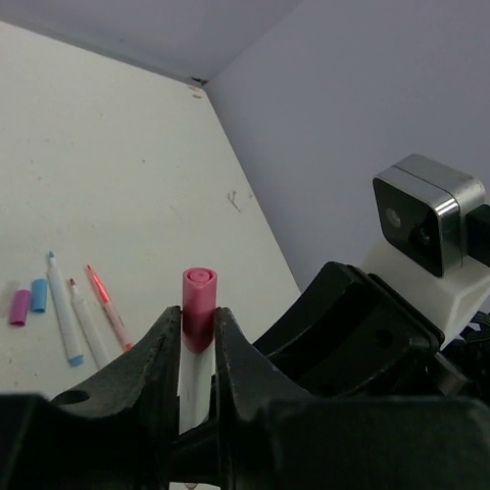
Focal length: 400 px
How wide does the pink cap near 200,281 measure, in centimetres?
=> 1.1 cm
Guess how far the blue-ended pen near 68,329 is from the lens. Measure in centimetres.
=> 36.7 cm
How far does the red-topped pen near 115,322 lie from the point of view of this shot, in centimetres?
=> 41.5 cm
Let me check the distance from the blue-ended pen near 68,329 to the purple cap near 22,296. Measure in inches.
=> 2.0 in
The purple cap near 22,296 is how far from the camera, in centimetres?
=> 34.8 cm
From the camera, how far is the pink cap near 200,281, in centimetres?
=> 13.7 cm
